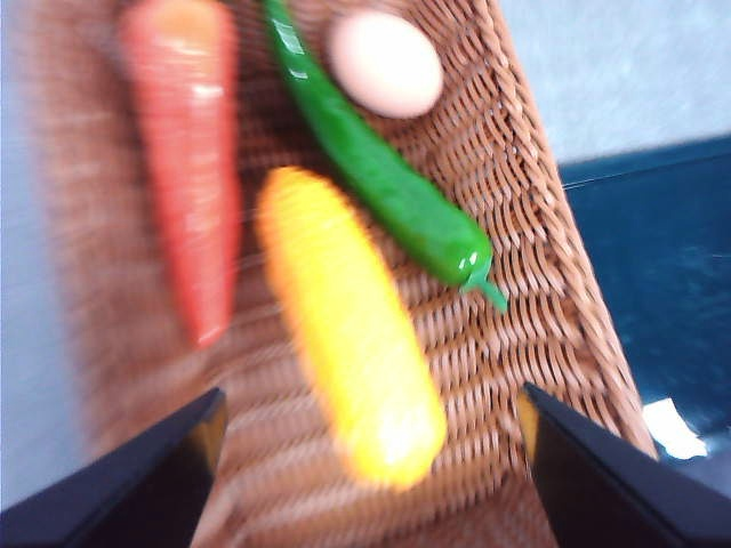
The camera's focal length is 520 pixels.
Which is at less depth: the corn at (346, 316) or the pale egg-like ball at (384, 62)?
the corn
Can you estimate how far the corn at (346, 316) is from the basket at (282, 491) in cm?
about 8.9cm
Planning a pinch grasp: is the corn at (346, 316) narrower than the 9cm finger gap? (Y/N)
Y
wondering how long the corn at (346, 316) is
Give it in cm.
about 14.0cm
